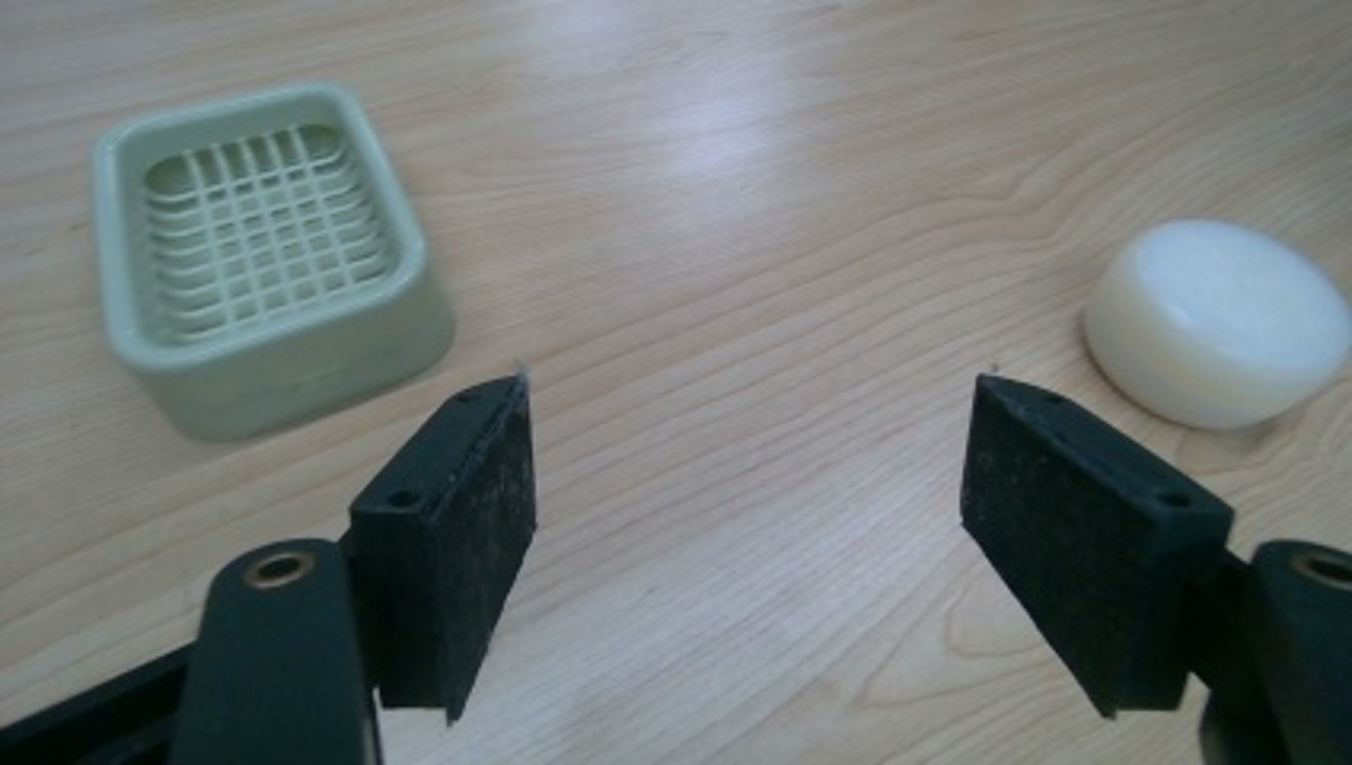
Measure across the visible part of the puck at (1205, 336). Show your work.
Physical span ≈ 6.8 cm
Opposite edges: (1140, 402), (1293, 249)
Apparent span = √((1293 − 1140)² + (402 − 249)²) = 216 px
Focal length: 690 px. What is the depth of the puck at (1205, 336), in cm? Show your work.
Depth = focal length × physical span / apparent span = 690 × 6.8 / 216 = 21.7 cm
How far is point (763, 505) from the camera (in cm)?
19.5
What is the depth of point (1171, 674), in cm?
7.0
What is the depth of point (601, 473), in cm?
19.9
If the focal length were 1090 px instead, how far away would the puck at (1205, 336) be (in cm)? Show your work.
Depth = focal length × physical span / apparent span = 1090 × 6.8 / 216 = 34.3 cm
